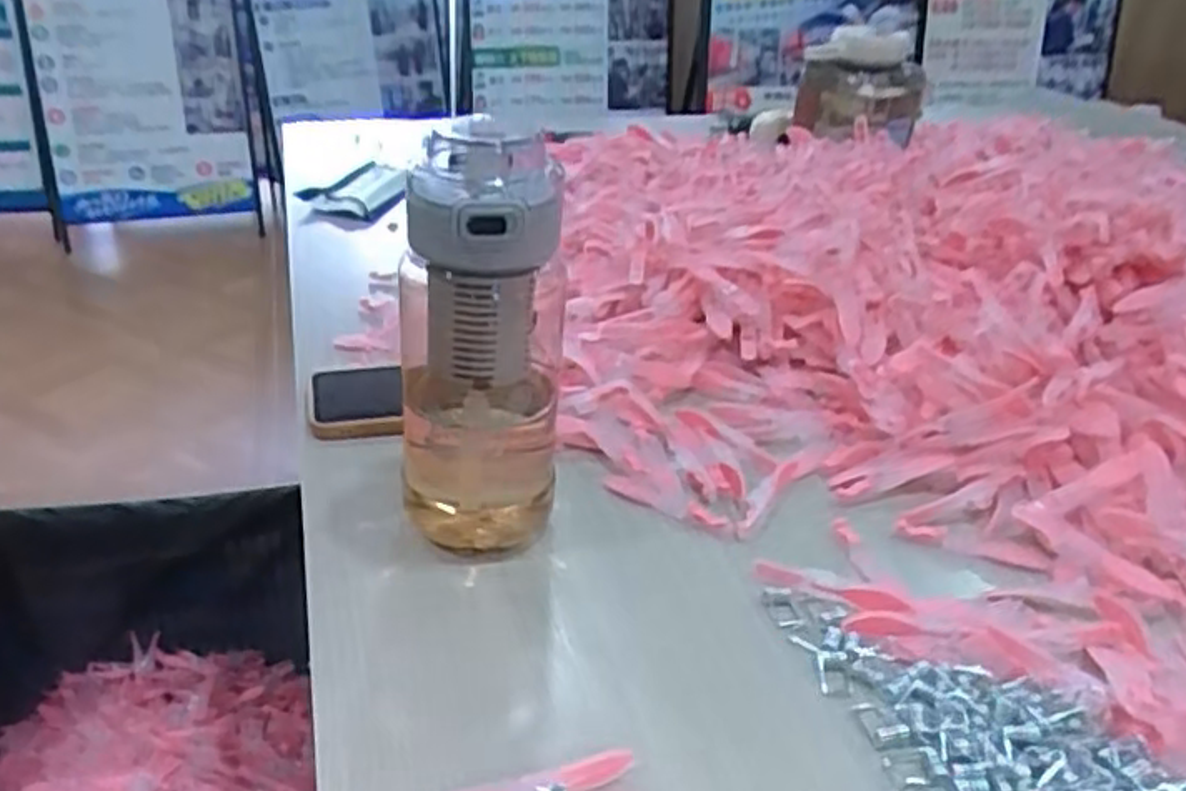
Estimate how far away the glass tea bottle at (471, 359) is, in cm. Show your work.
Opposite edges: (479, 114), (479, 552)
Physical span ≈ 22.3 cm
Apparent span = 552 - 114 = 438 px
Focal length ≈ 940 px
Depth = focal length * physical span / apparent span = 940 * 22.3 / 438 = 47.9 cm
